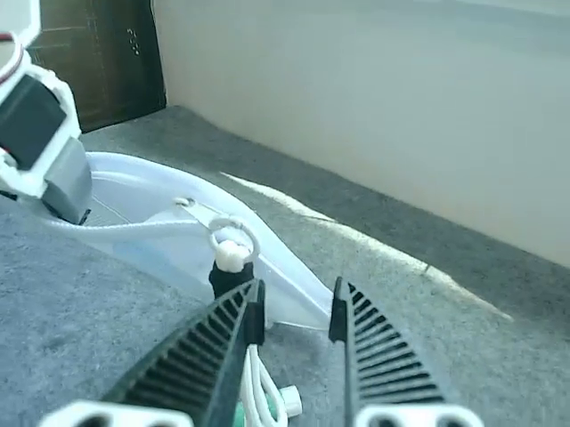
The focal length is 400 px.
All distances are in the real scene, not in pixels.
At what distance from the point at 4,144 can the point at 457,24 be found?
0.395m

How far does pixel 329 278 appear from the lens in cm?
40.3

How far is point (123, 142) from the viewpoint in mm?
630

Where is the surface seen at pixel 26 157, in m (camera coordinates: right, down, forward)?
(-0.104, -0.022, 0.155)

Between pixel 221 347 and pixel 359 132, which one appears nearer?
pixel 221 347

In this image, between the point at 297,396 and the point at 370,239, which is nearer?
the point at 297,396

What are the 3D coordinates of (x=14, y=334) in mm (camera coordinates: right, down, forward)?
(-237, 101, 339)

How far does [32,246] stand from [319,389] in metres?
0.336

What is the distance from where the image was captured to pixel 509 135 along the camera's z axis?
1.346 feet

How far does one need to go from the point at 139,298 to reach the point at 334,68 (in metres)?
0.348

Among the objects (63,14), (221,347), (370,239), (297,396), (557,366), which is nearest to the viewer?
(221,347)

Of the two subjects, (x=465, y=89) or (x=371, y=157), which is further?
(x=371, y=157)

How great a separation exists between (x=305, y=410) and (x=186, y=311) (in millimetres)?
139

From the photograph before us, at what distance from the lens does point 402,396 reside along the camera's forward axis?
0.081 metres

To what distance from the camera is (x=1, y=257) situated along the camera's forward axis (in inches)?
16.28

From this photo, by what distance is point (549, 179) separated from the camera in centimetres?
40.6

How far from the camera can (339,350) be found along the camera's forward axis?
336 millimetres

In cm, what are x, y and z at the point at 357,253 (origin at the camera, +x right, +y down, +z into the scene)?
(6.8, 4.2, 43.6)

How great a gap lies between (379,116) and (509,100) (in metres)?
0.145

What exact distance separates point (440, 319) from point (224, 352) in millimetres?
315

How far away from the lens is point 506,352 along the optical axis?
1.115ft

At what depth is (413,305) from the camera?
37.8 centimetres

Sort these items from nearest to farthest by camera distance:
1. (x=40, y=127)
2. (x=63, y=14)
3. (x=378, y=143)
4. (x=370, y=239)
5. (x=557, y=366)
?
(x=40, y=127)
(x=557, y=366)
(x=370, y=239)
(x=378, y=143)
(x=63, y=14)
